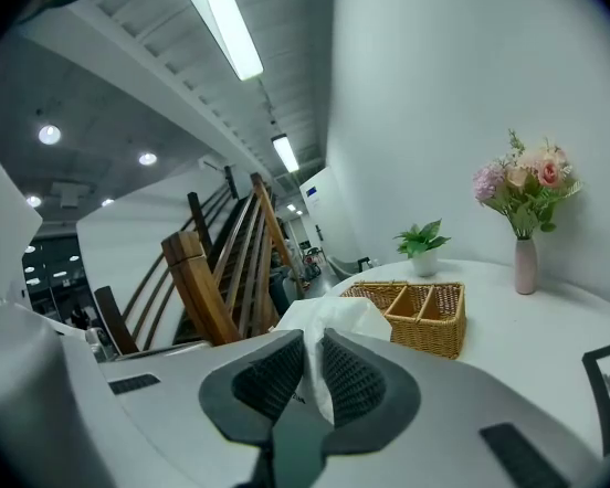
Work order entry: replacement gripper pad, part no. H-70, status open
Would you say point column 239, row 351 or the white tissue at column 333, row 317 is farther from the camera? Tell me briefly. The white tissue at column 333, row 317 sits farther back.
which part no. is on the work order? The part number on the work order is H-70.
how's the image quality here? It's a wide-angle shot with heavy distortion, dark corners and a slightly soft, cool-toned look under bright ceiling lights.
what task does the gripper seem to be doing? handling a white, tissue-like item
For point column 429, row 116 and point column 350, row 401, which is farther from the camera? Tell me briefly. Point column 429, row 116.
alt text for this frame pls Wide-angle gripper view of an indoor space with a white table, a wicker basket, plants and a wooden-railed staircase.
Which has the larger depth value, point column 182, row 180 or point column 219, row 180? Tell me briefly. Point column 219, row 180, by depth.
